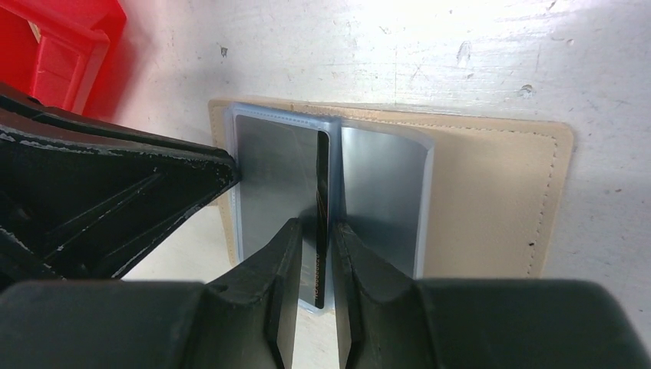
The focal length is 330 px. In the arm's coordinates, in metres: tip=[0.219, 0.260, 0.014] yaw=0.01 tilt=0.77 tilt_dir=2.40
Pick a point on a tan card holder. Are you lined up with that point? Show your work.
Tan card holder: pixel (500, 157)
Spot straight below the gripper: (316, 224)
Error right in the image ≈ 0.067 m
Error up in the image ≈ 0.040 m
Image right, in the arm's axes = (cos(yaw), sin(yaw)) = (cos(0.01), sin(0.01)) = (1.000, 0.010)
Image up, in the arm's axes = (-sin(yaw), cos(yaw)) = (-0.010, 1.000)
Move = error right × image right + error up × image up = 0.067 × (1.000, 0.010) + 0.040 × (-0.010, 1.000) = (0.067, 0.041) m
Goal = tip + move = (0.219, 0.260) + (0.067, 0.041) = (0.286, 0.301) m
Length of the move = √(0.067² + 0.041²) = 0.079 m
Lined up (within 0.02 m)? 0.079 ≥ 0.02, so no
